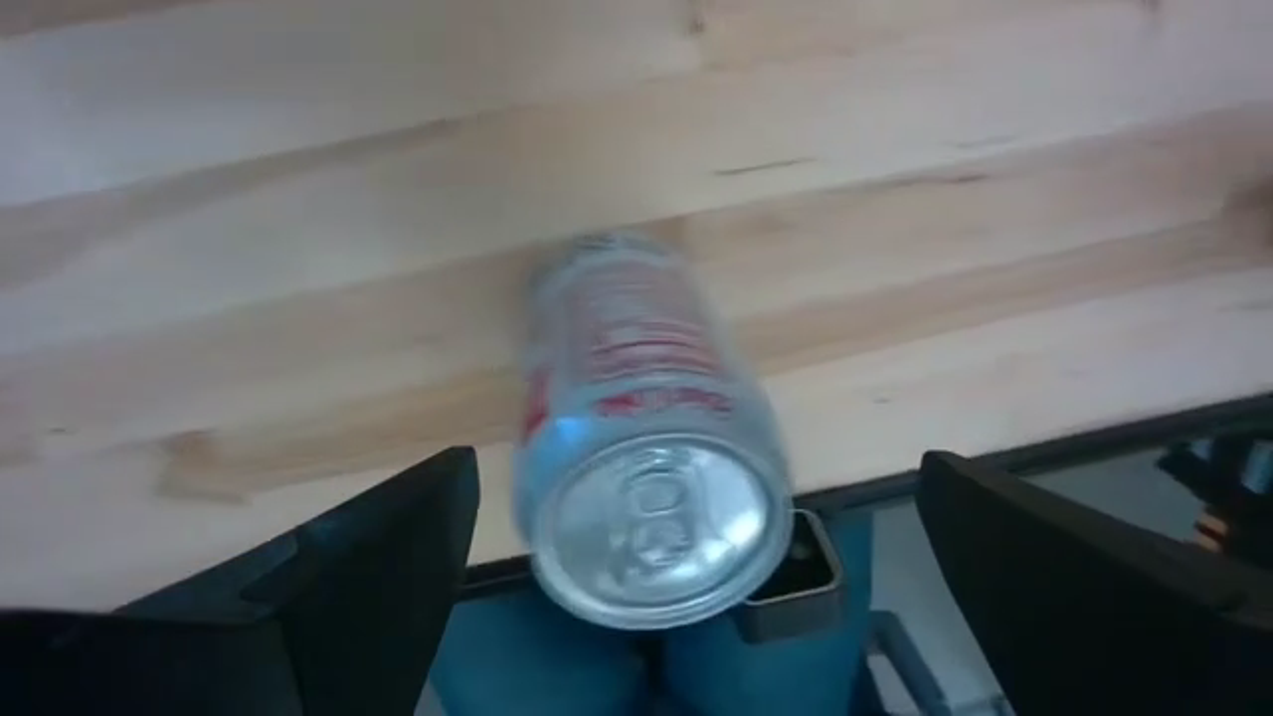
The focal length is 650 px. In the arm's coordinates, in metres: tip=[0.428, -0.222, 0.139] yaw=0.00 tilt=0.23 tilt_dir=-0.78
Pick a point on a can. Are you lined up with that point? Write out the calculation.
Can: pixel (651, 488)
Going straight down, the gripper lands at: (653, 348)
Offset right in the picture ≈ -0.004 m
Offset up in the picture ≈ -0.022 m
Picture right, in the arm's axes = (cos(yaw), sin(yaw)) = (cos(0.00), sin(0.00)) = (1.000, 0.000)
Picture up, in the arm's axes = (-sin(yaw), cos(yaw)) = (0.000, 1.000)
Move = offset right · picture right + offset up · picture up = -0.004 · (1.000, 0.000) + (-0.022) · (0.000, 1.000) = (-0.004, -0.022) m
Target = tip + move = (0.428, -0.222) + (-0.004, -0.022) = (0.424, -0.244) m
Distance to move = √((-0.004)² + (-0.022)²) = 0.022 m
Lined up (within 0.02 m)? 0.022 ≥ 0.02, so no
